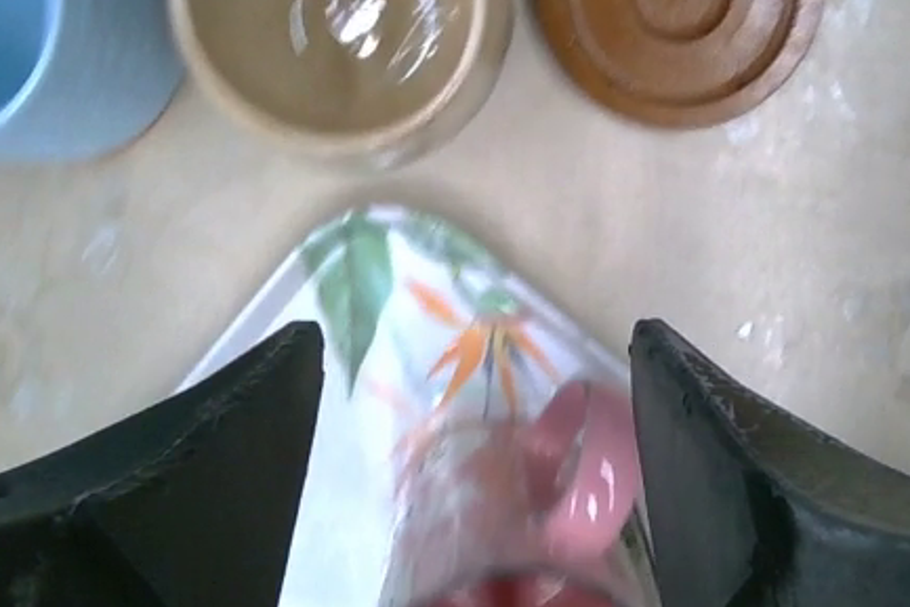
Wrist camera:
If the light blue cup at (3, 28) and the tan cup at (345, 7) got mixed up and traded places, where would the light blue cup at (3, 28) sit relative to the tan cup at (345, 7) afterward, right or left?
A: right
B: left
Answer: A
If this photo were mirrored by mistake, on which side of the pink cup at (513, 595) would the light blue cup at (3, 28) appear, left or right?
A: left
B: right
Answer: B
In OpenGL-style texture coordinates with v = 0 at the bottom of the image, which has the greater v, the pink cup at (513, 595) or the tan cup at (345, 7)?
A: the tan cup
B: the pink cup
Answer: A
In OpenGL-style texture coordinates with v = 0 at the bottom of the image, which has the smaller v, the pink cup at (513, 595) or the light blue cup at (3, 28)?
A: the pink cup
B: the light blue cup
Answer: A
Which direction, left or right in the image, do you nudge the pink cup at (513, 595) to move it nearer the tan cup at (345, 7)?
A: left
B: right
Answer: A
